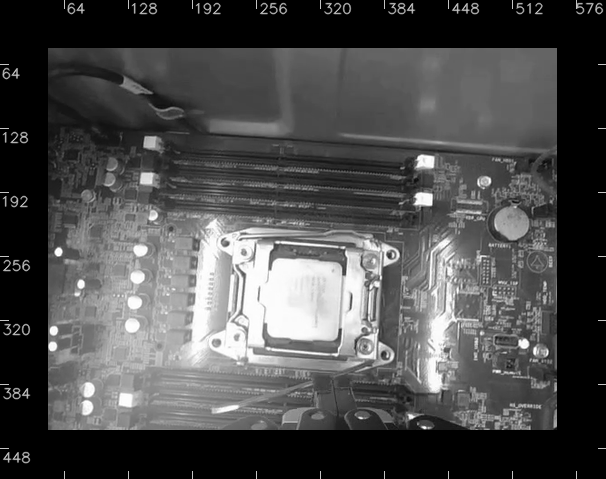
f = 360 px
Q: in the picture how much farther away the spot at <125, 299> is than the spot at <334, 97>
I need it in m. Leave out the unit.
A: 0.04
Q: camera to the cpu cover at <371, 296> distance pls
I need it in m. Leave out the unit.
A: 0.19
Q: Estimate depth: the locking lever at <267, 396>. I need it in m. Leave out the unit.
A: 0.19
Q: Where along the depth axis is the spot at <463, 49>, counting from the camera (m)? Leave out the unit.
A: 0.13
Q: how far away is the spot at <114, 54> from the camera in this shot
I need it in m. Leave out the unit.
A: 0.15
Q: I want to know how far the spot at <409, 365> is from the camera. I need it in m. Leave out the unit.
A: 0.20
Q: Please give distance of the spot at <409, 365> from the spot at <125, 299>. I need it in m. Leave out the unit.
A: 0.16
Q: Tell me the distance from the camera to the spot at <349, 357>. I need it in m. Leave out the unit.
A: 0.19
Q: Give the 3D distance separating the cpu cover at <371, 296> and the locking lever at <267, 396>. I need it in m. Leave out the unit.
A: 0.08
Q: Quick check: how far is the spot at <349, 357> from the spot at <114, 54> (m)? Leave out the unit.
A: 0.18
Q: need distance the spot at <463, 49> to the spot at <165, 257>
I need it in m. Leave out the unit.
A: 0.17
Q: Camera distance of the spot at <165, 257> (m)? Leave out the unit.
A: 0.20
